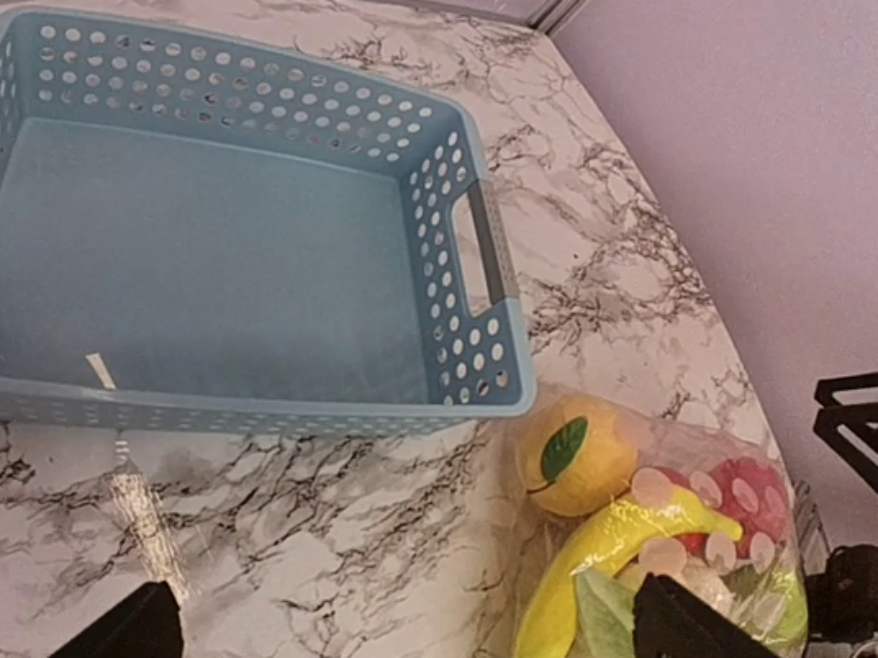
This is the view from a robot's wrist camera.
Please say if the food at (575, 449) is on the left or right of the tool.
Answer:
right
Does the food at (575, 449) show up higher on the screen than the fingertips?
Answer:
yep
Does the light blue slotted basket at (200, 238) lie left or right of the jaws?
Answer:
left
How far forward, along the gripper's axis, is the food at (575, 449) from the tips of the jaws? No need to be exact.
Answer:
18 cm
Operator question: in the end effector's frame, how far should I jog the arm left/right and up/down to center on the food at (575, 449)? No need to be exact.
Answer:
right by 10 cm and down by 10 cm
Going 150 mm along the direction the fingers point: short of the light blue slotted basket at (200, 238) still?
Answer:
yep
